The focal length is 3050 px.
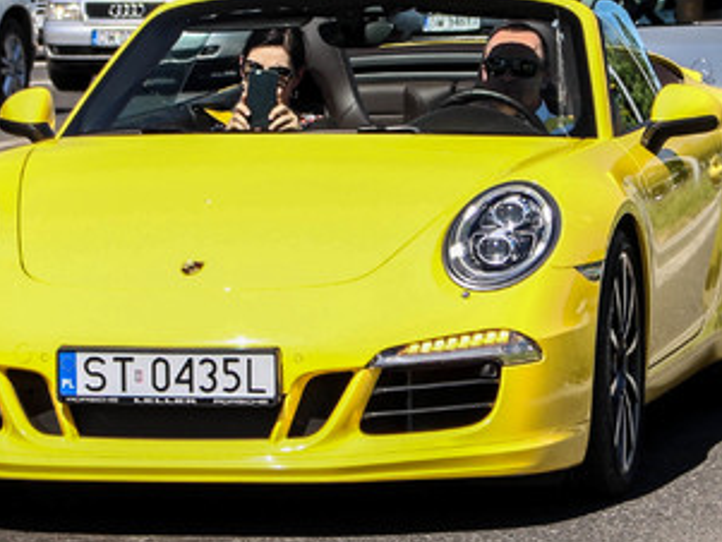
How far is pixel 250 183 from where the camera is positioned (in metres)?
7.55

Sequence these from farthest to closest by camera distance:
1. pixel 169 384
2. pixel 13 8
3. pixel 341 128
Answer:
pixel 13 8 > pixel 341 128 > pixel 169 384

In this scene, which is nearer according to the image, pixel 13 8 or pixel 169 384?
pixel 169 384

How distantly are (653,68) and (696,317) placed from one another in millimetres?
1169

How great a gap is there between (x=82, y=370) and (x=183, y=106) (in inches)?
68.6

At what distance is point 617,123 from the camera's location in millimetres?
8197

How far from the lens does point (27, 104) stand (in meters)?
8.46

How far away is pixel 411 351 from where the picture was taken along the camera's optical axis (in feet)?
22.7

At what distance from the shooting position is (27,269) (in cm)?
722

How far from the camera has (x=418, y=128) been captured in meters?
8.14

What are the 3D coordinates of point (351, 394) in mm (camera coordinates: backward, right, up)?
(-6916, -22, -280)

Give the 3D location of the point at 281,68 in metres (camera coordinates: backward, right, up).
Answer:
(-8.48, -0.22, 0.56)

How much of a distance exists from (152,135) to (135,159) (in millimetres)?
343

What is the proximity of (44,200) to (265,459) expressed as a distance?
3.42ft

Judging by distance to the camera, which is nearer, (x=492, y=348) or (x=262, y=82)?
(x=492, y=348)

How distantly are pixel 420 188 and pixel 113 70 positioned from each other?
4.80ft

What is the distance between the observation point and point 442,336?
274 inches

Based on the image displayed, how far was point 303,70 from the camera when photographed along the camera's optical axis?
8522 mm

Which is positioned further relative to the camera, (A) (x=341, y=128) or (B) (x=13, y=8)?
(B) (x=13, y=8)

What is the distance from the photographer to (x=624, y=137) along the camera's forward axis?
8.14m

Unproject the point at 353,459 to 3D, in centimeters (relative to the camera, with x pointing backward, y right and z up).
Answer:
(-692, -2, -43)

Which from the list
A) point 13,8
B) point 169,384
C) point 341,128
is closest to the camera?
point 169,384

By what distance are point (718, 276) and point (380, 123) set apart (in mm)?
1079
